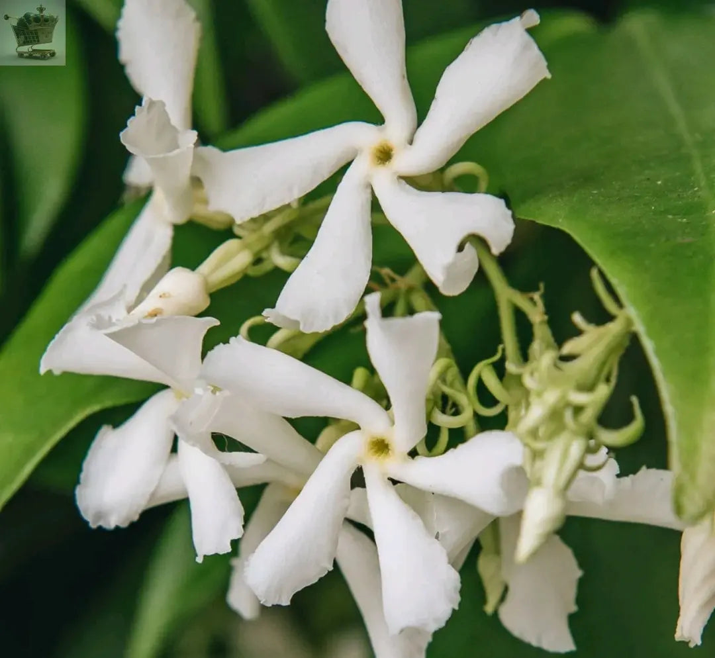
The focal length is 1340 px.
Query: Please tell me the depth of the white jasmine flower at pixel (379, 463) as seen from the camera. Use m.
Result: 0.099 m.
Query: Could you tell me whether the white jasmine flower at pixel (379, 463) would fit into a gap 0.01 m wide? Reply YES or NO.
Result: NO.
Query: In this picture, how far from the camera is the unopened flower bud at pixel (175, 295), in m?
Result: 0.104 m.
